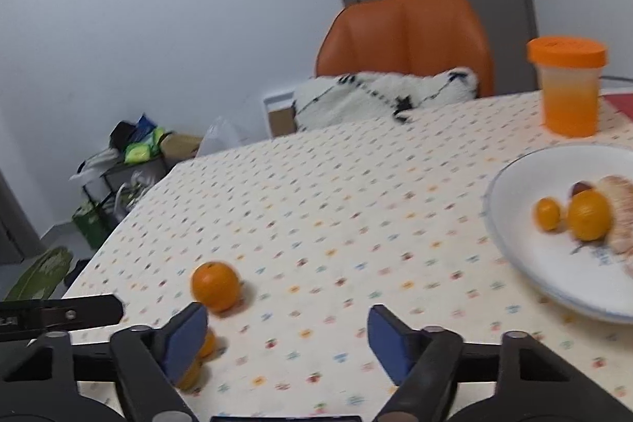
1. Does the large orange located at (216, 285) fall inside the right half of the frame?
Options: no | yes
no
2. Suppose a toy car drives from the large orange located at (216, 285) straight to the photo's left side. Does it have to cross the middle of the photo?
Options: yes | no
no
